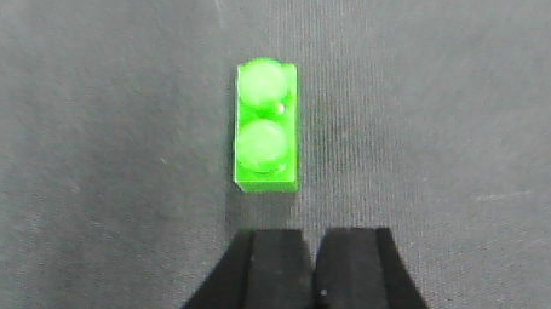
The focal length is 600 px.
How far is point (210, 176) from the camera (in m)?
0.33
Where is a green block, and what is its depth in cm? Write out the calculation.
Pixel: (267, 83)
Edges: (236, 125), (297, 125)
Size in pixels = 297 - 236 = 61 px
True size ≈ 3.1 cm
Depth = focal length · true size / size in pixels = 600 · 3.1 / 61 = 30.5 cm
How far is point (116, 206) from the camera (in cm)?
32.6
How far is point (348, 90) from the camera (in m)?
0.34
